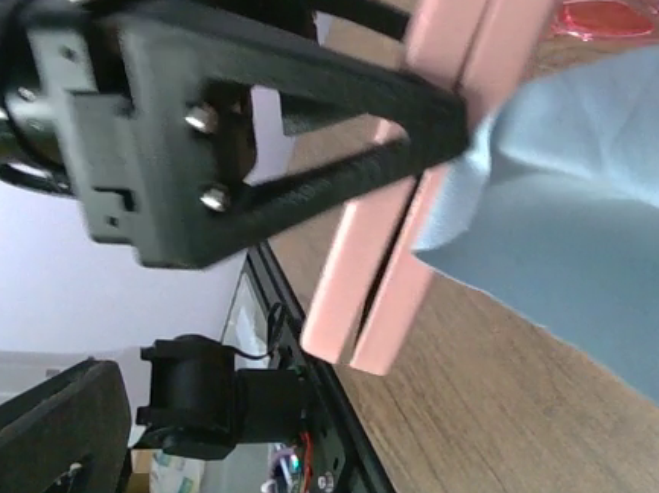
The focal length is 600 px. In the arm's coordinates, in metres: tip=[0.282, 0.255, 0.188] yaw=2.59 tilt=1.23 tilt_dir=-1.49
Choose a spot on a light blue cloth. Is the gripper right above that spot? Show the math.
Light blue cloth: pixel (611, 204)
Spot straight below the gripper: right of the image
Offset right in the image ≈ -0.017 m
Offset up in the image ≈ 0.056 m
Image right, in the arm's axes = (cos(yaw), sin(yaw)) = (cos(2.59), sin(2.59)) = (-0.852, 0.524)
Image up, in the arm's axes = (-sin(yaw), cos(yaw)) = (-0.524, -0.852)
Move = offset right * image right + offset up * image up = -0.017 * (-0.852, 0.524) + 0.056 * (-0.524, -0.852) = (-0.015, -0.057) m
New position = tip + move = (0.282, 0.255) + (-0.015, -0.057) = (0.267, 0.198) m
Length of the move = sqrt((-0.015)^2 + (-0.057)^2) = 0.059 m
Lined up (within 0.02 m)? 0.059 >= 0.02, so no
